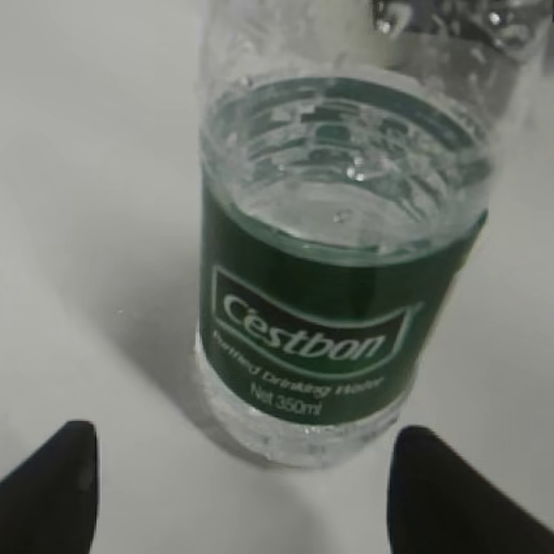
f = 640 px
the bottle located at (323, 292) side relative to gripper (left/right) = right
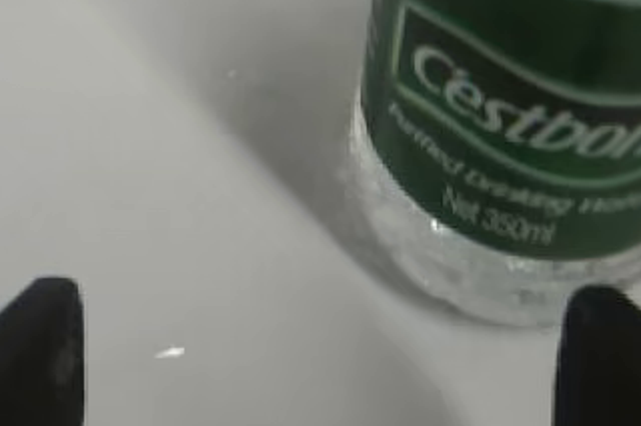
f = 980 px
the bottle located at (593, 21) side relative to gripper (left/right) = right
